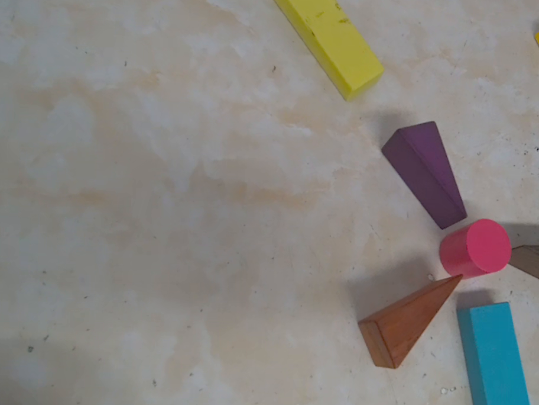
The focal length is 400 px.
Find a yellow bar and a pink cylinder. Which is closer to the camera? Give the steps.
Yellow bar: at (340, 48), depth ≈ 25.2 cm
Pink cylinder: at (474, 248), depth ≈ 22.8 cm
Depths: 22.8 < 25.2
Closer: pink cylinder
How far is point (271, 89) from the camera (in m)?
0.25
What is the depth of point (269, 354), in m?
0.22
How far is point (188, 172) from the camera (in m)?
0.23
